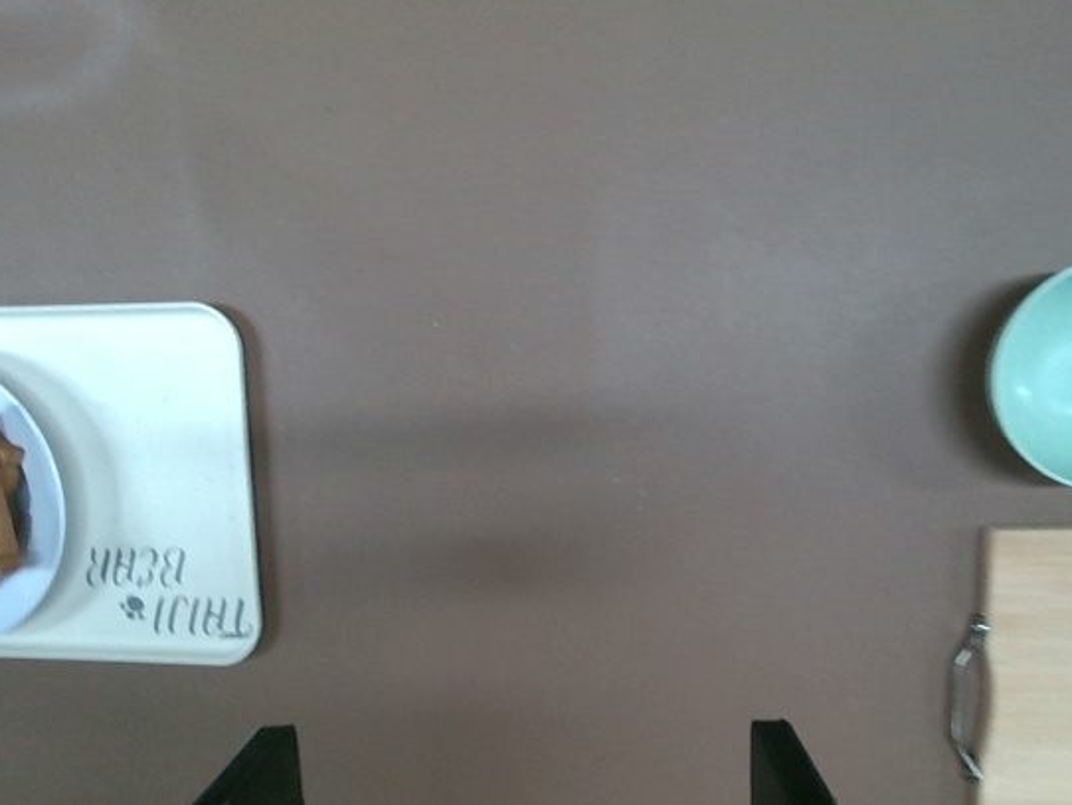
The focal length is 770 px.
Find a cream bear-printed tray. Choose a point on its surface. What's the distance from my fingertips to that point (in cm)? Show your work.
Where the fingertips would meet: pixel (527, 734), depth ≈ 16.4 cm
Cream bear-printed tray: pixel (131, 388), depth ≈ 55.4 cm
Forward = object depth − fingertip depth = 55.4 − 16.4 = 39.0 cm
Right of the fingertips ≈ -31.5 cm
Down from the fingertips ≈ -10.9 cm
Distance = √(forward² + right² + down²) = √(39.0² + (-31.5)² + (-10.9)²) = 51.3 cm
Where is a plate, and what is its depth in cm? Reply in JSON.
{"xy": [16, 592], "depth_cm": 58.8}
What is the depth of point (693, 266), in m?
0.499
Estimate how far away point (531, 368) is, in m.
0.520
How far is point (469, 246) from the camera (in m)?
0.515
